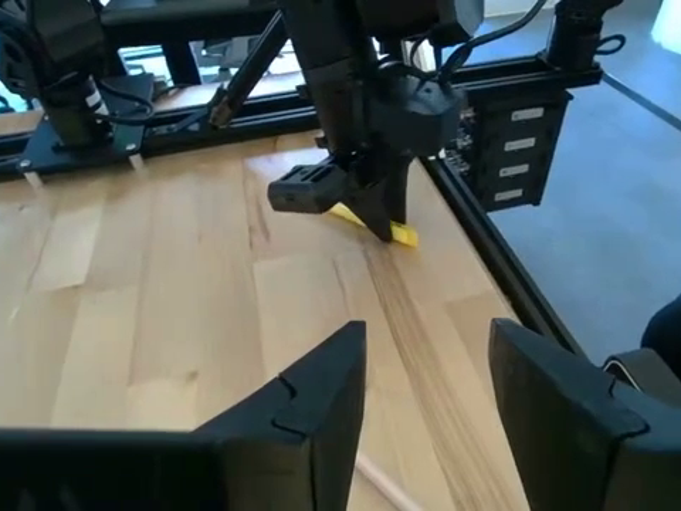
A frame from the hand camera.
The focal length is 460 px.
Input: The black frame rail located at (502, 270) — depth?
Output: It's roughly 0.369m from the lens.
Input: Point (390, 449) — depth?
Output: It's roughly 0.276m from the lens.
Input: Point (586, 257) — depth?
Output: It's roughly 1.501m from the lens.
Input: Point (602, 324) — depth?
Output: It's roughly 1.298m from the lens.
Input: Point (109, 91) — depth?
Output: It's roughly 0.540m from the lens.
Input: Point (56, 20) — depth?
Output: It's roughly 0.436m from the lens.
